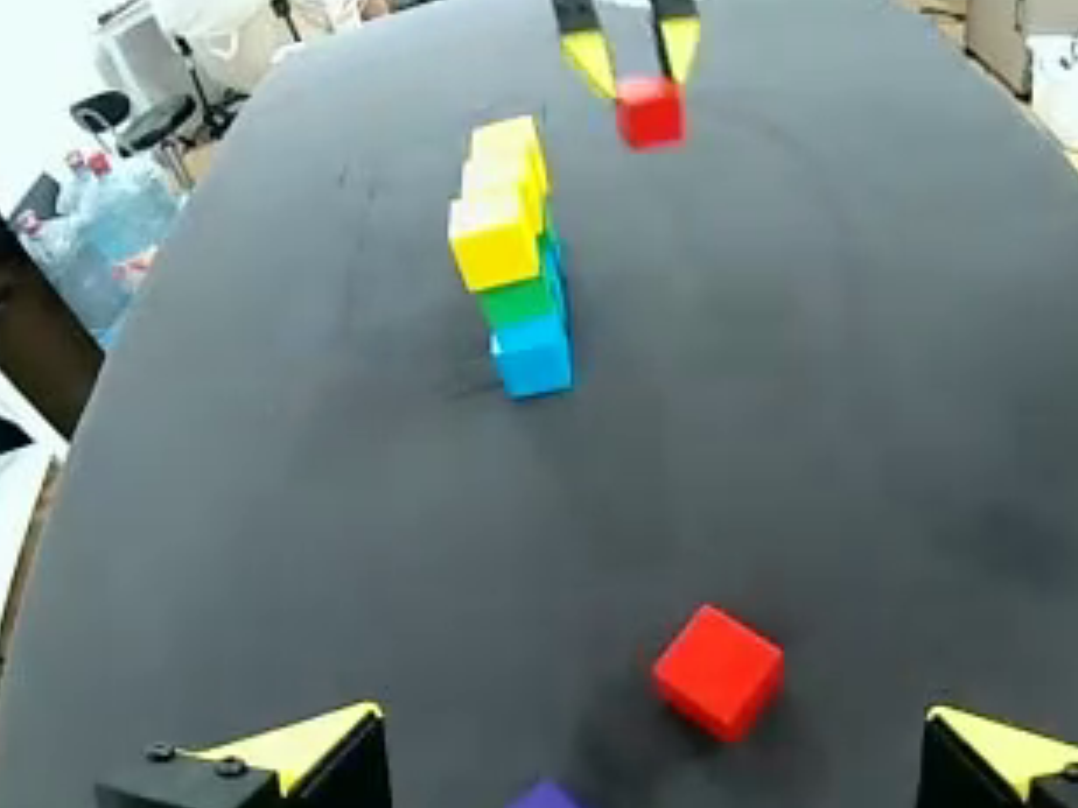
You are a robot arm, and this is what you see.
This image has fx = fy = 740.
Input: Would 'it's to the right of the blue cube near (526, 348)' be a correct hint for locating the red cube near (722, 669) in this photo?
Output: yes
Input: A list of the two items meant to run from left to right was accidentally written right to left. Which item heads that mistaken list, the blue cube near (526, 348) or the red cube near (722, 669)?
Output: the red cube
